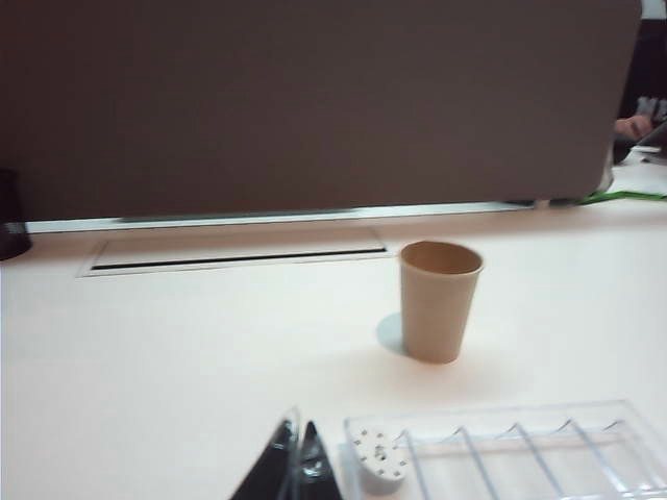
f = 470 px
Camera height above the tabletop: 10.1 inches
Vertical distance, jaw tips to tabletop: 7.2 inches
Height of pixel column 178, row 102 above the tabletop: 7.2 inches
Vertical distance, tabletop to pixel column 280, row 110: 6.7 inches
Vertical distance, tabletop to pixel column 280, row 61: 9.3 inches
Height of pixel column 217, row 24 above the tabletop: 10.9 inches
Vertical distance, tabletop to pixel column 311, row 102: 7.2 inches
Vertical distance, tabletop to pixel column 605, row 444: 0.0 inches
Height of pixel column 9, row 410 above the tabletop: 0.0 inches
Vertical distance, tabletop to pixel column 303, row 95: 7.6 inches
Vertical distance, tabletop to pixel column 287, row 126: 5.9 inches
